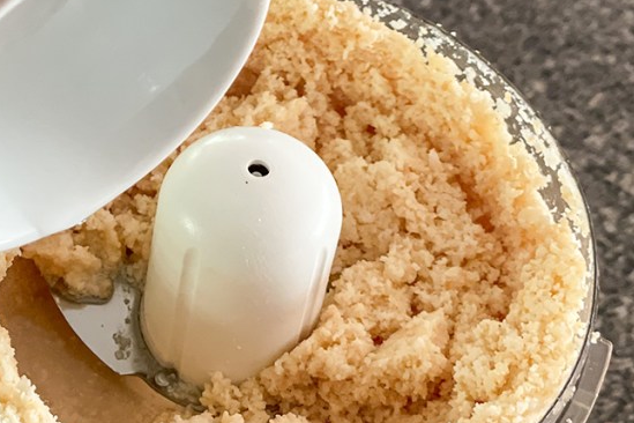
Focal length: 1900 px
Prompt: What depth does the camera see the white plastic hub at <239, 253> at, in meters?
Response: 0.407 m

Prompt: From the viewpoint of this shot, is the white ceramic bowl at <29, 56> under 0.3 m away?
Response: nope

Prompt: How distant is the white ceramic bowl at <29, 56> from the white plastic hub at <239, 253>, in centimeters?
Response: 6.1 cm

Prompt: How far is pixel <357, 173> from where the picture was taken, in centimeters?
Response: 43.4 cm

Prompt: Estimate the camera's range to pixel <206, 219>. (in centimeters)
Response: 40.5 cm

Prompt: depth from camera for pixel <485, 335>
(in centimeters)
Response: 40.4 cm

